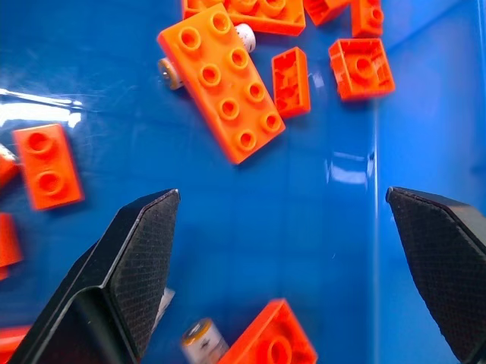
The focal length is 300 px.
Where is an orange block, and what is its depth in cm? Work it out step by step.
Location: (221, 82)
Endpoints: (188, 19), (256, 149)
Size in pixels = √((256 − 188)² + (149 − 19)²) = 147 px
Actual size ≈ 6.3 cm
Distance = focal length × actual size / size in pixels = 300 × 6.3 / 147 = 12.9 cm
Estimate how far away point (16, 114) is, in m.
0.118
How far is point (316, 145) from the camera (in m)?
0.165
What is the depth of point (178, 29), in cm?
12.3
